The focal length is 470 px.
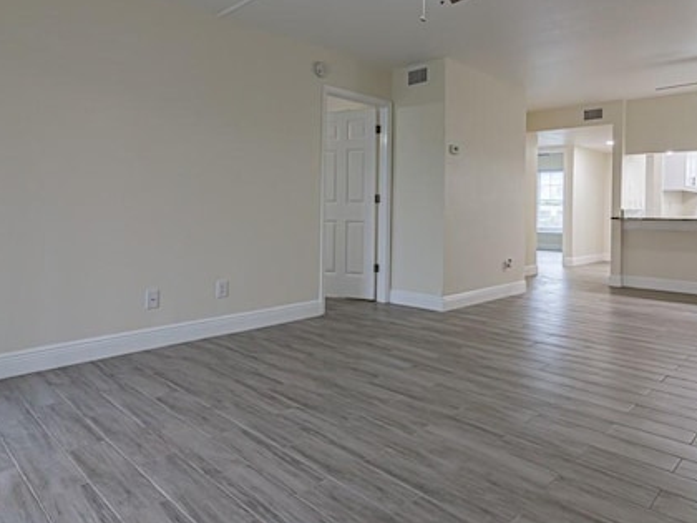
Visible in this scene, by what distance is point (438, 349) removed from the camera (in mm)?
3635

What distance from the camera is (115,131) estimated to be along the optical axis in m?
3.44

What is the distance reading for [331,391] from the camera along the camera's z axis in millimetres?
2867

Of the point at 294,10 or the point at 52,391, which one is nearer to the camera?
the point at 52,391

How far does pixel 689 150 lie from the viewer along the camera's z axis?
19.0 feet

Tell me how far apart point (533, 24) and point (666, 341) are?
286cm

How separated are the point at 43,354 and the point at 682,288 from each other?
7017mm

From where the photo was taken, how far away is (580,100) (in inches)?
253

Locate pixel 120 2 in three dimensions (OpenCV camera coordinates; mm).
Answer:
(-1596, -1835, 3378)

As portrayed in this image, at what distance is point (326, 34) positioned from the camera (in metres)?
4.16

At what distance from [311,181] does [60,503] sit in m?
3.28

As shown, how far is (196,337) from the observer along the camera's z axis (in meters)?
3.97

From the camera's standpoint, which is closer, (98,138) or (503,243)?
(98,138)

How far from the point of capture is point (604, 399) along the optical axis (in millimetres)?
2622

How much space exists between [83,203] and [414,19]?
2.83 metres

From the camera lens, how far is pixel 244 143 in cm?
411

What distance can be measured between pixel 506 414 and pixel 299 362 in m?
1.48

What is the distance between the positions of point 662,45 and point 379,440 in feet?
14.4

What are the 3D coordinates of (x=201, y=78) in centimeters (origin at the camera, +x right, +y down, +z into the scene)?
(-116, -147, 380)

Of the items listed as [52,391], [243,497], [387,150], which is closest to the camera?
[243,497]

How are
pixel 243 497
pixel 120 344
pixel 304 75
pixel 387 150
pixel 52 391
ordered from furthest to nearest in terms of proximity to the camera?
1. pixel 387 150
2. pixel 304 75
3. pixel 120 344
4. pixel 52 391
5. pixel 243 497

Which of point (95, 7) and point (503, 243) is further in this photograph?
point (503, 243)

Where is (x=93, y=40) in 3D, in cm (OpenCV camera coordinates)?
(-172, -151, 330)
